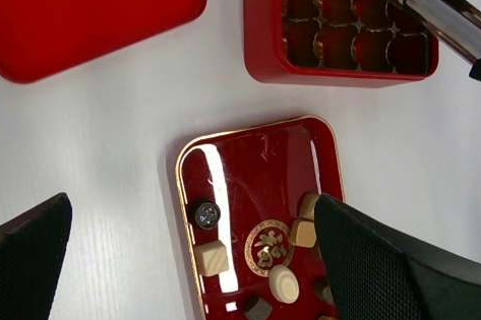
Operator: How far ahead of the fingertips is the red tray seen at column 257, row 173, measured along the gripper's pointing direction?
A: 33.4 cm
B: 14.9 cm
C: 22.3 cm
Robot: B
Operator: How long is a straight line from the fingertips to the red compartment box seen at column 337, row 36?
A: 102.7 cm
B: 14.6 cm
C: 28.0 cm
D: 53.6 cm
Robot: C
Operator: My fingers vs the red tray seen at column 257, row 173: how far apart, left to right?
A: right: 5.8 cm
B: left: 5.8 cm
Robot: A
